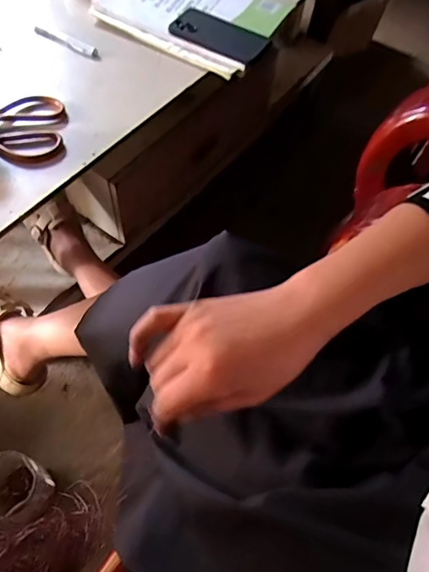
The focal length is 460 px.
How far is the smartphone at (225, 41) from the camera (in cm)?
74.7
